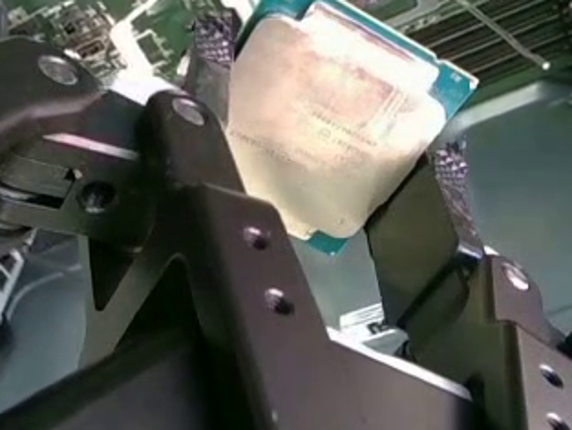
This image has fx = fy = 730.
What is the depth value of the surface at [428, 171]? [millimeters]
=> Around 147 millimeters.
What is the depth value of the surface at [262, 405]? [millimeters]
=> Around 66 millimeters.
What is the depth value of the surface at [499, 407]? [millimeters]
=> Around 89 millimeters.
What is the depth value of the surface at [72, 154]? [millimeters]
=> Around 98 millimeters.
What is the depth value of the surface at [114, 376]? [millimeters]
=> Around 69 millimeters.
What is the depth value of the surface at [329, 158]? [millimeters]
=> Around 147 millimeters.
